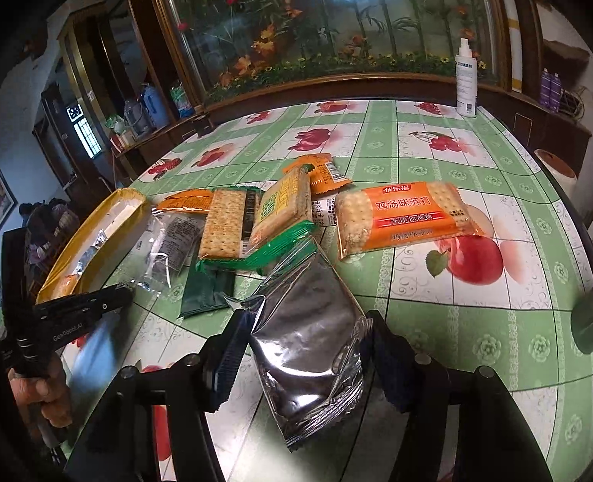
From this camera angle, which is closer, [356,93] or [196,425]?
[196,425]

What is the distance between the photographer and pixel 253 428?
10.2 cm

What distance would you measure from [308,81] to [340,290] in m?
1.20

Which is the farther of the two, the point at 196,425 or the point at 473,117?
the point at 473,117

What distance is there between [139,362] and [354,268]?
0.20 meters

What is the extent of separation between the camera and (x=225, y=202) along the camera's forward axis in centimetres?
20.8

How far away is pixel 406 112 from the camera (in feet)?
1.20

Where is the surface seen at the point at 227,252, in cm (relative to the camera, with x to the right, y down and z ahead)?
(-5.1, 0.8, 16.8)

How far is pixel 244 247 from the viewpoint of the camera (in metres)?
0.17

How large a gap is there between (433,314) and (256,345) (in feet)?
0.35

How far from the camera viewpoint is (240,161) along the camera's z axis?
35.2 cm

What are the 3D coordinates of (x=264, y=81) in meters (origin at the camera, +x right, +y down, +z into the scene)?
(-0.185, -0.886, 1.075)

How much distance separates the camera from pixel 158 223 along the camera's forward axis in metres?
0.21

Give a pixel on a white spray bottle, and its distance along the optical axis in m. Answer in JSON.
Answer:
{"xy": [466, 83], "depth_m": 0.278}

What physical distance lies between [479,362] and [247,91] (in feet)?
4.76

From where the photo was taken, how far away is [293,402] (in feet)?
0.29

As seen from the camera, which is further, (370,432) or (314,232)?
(314,232)

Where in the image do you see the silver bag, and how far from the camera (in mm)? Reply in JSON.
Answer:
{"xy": [311, 341], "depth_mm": 100}

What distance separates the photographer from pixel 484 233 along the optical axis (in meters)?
0.15

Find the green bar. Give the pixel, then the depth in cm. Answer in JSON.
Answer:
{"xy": [208, 288], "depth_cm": 17.5}

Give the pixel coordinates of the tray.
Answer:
(94,235)

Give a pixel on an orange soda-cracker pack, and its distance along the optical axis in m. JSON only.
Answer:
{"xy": [402, 216], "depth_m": 0.160}
